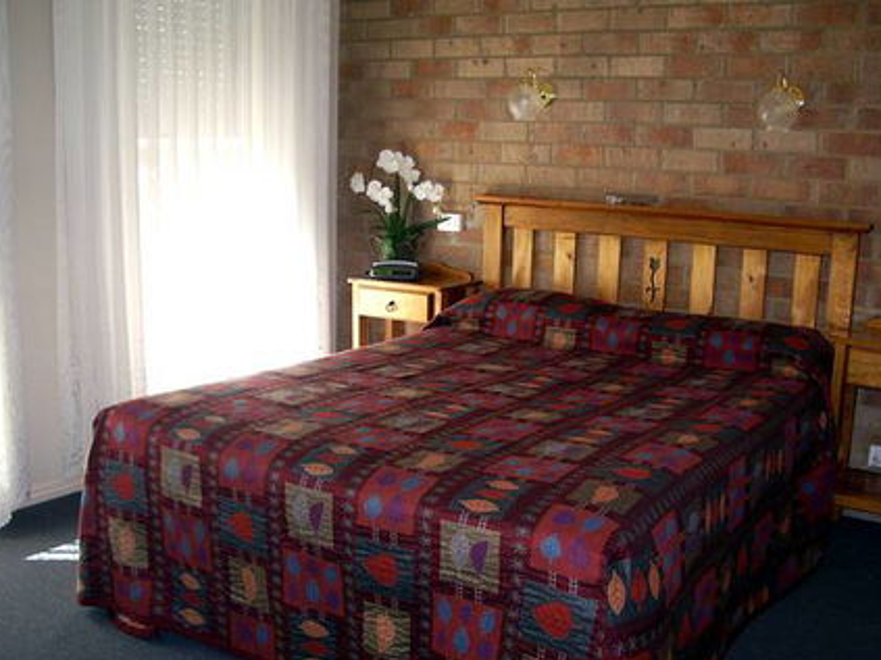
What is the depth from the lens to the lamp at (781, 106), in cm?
354.8
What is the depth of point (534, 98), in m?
3.99
